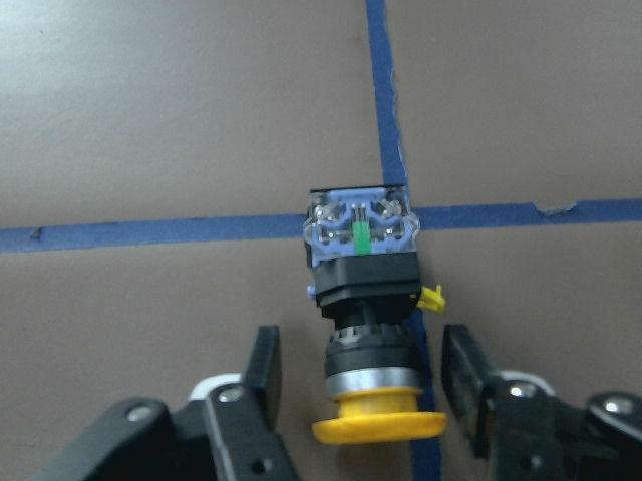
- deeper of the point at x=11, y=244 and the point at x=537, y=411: The point at x=11, y=244
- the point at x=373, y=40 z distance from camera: 214 millimetres
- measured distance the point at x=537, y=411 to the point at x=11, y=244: 185 millimetres
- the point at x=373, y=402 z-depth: 131 millimetres
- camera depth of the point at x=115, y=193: 185 millimetres
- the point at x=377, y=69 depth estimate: 208 millimetres
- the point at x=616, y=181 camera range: 188 millimetres
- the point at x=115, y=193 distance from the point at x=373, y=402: 127 millimetres
